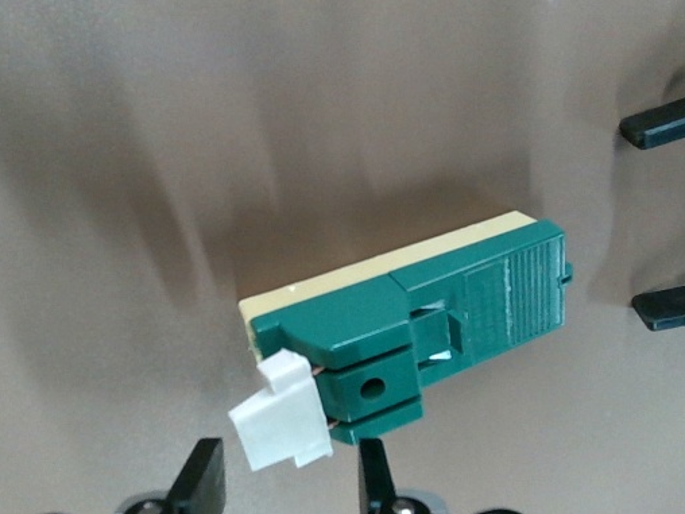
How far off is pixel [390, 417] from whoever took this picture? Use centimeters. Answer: Roughly 17.1 centimeters.
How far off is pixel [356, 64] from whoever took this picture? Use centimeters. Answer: Roughly 17.5 centimeters.
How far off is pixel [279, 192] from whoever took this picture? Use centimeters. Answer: Roughly 18.0 centimeters.
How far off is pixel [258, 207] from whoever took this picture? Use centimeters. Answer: Roughly 17.9 centimeters.
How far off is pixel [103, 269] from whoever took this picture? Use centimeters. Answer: Roughly 16.8 centimeters.
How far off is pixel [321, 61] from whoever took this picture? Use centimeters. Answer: Roughly 17.1 centimeters.
